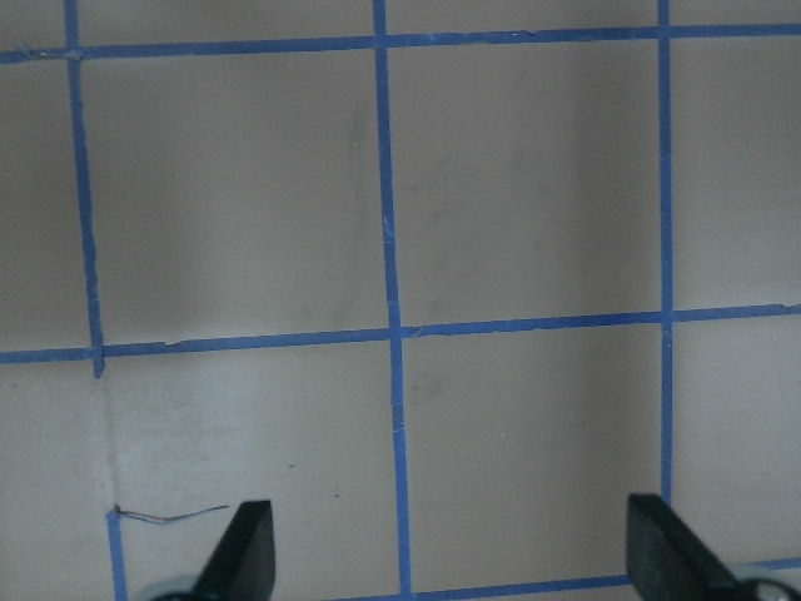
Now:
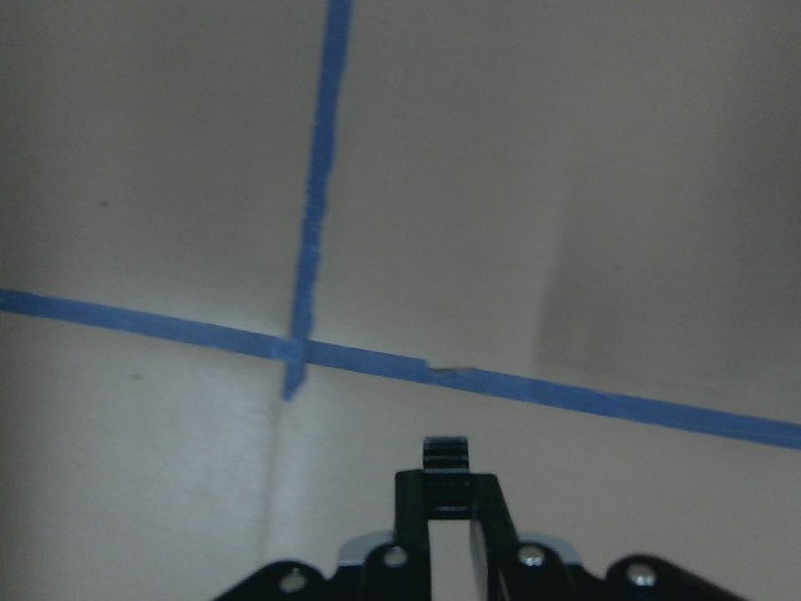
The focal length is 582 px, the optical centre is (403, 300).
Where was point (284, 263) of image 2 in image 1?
[83, 309]
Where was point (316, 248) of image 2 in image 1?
[97, 299]
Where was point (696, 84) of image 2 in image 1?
[258, 188]
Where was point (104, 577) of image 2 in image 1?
[22, 501]
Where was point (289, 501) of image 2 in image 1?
[115, 430]
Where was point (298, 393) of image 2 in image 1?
[106, 374]
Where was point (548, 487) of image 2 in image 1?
[242, 388]
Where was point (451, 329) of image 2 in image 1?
[175, 324]
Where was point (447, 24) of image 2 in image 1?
[136, 180]
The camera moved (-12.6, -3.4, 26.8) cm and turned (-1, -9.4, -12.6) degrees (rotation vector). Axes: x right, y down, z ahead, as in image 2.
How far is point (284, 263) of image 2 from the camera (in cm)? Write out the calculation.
Same point in image 1: (83, 309)
Lens distortion: small
Corrected for the turn = (83, 309) rotated by (1, 9.4, 12.6) degrees = (203, 243)
Shift in x = 203 − 284 = -81 px
Pixels from centre = 203 − 403 = -200 px
Depth = (focal length × move right − pixels from centre × move ahead) ÷ shift = (582 × (-12.6) − (-200) × 26.8) ÷ (-81) = (-7333.2 − (-5360)) ÷ (-81) = -1973.2 ÷ (-81) = 24.4 cm
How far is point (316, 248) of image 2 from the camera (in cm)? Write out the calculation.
Same point in image 1: (97, 299)
Lens distortion: small
Corrected for the turn = (97, 299) rotated by (1, 9.4, 12.6) degrees = (217, 237)
Shift in x = 217 − 316 = -99 px
Pixels from centre = 217 − 403 = -186 px
Depth = (focal length × move right − pixels from centre × move ahead) ÷ shift = (582 × (-12.6) − (-186) × 26.8) ÷ (-99) = (-7333.2 − (-4984.8)) ÷ (-99) = -2348.4 ÷ (-99) = 23.7 cm
